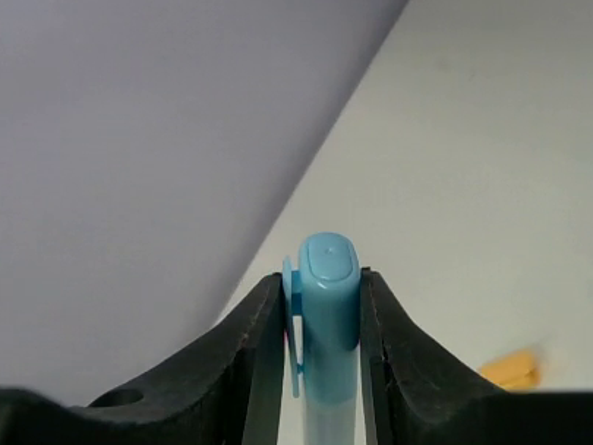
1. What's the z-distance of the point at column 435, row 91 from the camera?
Somewhere near 55.9 centimetres.
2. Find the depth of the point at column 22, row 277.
Roughly 64.2 centimetres.
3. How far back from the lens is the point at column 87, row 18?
58.3 centimetres.
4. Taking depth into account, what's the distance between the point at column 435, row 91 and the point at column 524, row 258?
That's roughly 23.0 centimetres.
